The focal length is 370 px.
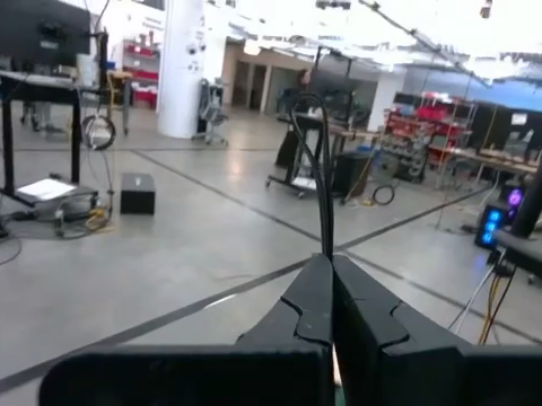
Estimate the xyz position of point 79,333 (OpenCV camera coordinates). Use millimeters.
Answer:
(-872, 597, 1719)

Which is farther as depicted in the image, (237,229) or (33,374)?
(237,229)

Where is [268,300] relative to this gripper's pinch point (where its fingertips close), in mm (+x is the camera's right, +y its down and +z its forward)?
(-32, 563, 2078)

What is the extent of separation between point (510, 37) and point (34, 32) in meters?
5.287

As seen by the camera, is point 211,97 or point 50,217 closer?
point 50,217

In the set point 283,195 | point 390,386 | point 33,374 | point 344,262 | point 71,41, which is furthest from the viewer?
point 283,195

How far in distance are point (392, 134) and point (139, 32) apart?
3978mm

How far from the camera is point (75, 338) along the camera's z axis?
1678 millimetres

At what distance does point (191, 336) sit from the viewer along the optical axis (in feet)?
5.904

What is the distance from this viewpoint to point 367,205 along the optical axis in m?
4.285

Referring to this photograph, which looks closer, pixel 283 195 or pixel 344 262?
pixel 344 262

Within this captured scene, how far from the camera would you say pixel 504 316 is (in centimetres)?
243.8

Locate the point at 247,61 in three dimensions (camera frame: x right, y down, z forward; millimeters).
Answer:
(-369, -2319, 6033)

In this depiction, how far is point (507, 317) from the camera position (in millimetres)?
2427

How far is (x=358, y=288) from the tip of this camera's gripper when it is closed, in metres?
0.028

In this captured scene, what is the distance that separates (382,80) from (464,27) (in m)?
1.265

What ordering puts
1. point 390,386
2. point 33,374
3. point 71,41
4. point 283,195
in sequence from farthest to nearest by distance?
point 283,195 > point 71,41 > point 33,374 > point 390,386

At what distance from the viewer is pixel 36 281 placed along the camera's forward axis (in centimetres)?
203.6

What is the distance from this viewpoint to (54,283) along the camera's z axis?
203.8 centimetres

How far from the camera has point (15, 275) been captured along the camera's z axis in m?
2.051

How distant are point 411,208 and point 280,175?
5.608ft

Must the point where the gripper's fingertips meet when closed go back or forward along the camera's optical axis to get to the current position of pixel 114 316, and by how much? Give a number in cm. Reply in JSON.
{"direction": "forward", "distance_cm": 175.2}

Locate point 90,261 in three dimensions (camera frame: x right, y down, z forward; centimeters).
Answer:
(-109.2, 35.5, 229.5)

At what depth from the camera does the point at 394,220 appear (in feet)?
12.949

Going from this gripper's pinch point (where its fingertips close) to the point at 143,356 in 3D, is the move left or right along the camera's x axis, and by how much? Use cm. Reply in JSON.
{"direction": "left", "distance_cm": 3.0}

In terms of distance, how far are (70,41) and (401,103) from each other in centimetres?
420.2

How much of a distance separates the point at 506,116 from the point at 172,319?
4634mm
